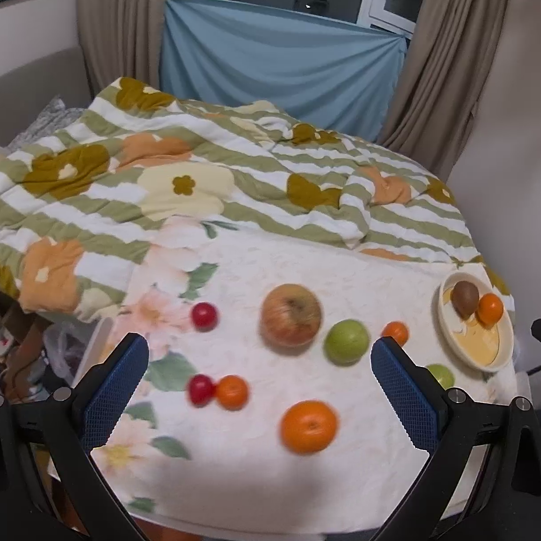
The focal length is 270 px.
Operator: Am I right that the big apple is wider than 4 centimetres?
Robot: Yes
Operator: Which has the lower depth value, the orange or the big apple?
Robot: The big apple
Operator: hey which is further back, the brown kiwi or the striped flowered duvet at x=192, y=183
Robot: The striped flowered duvet
